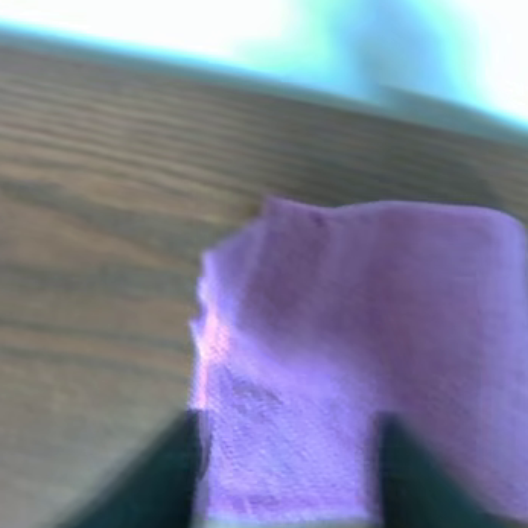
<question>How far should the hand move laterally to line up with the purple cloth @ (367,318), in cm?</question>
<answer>3.4 to the right</answer>
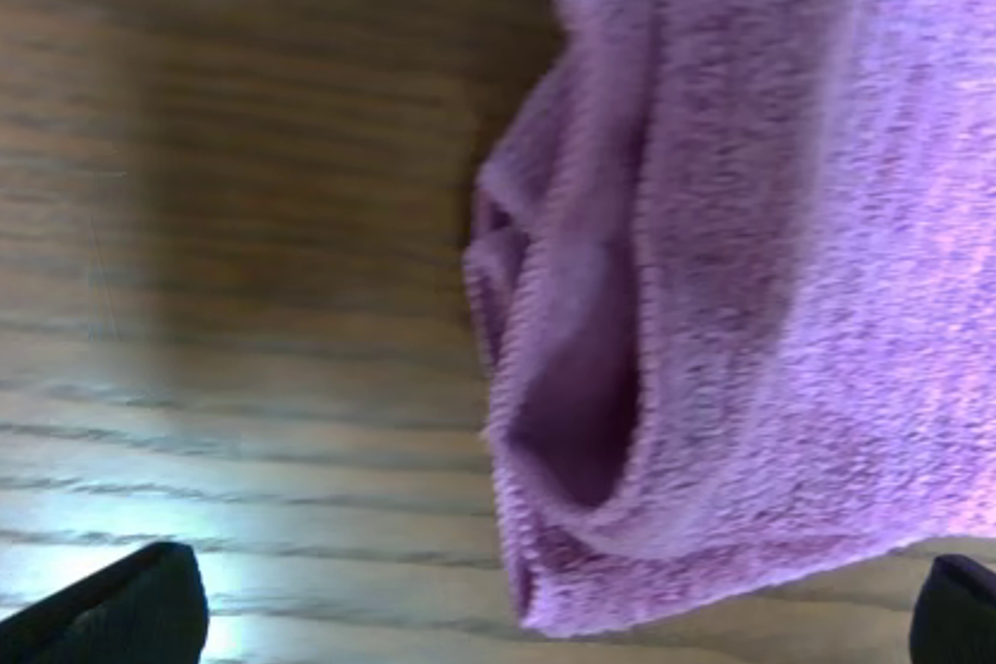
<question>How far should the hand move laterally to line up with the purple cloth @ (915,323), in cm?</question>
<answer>7.4 to the right</answer>
